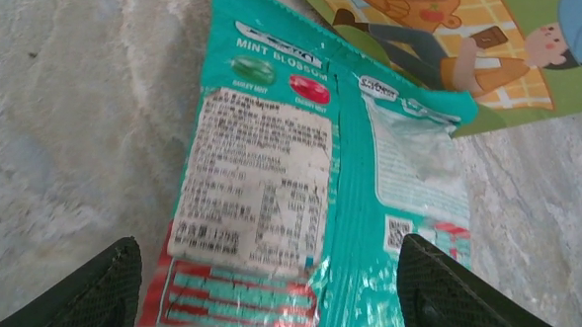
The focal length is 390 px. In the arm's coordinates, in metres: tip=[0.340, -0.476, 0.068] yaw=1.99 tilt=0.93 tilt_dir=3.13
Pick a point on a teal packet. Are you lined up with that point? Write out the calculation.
Teal packet: pixel (266, 171)
Spot straight below the gripper: (225, 257)
Gap right in the picture ≈ 0.013 m
Gap up in the picture ≈ 0.028 m
Picture right, in the arm's axes = (cos(yaw), sin(yaw)) = (cos(1.99), sin(1.99)) = (-0.407, 0.913)
Picture up, in the arm's axes = (-sin(yaw), cos(yaw)) = (-0.913, -0.407)
Move = gap right · picture right + gap up · picture up = 0.013 · (-0.407, 0.913) + 0.028 · (-0.913, -0.407) = (-0.031, 0.000) m
Target = tip + move = (0.340, -0.476) + (-0.031, 0.000) = (0.309, -0.476) m
Length of the move = √((-0.031)² + 0.000²) = 0.031 m
Lined up (within 0.02 m)? 0.031 ≥ 0.02, so no
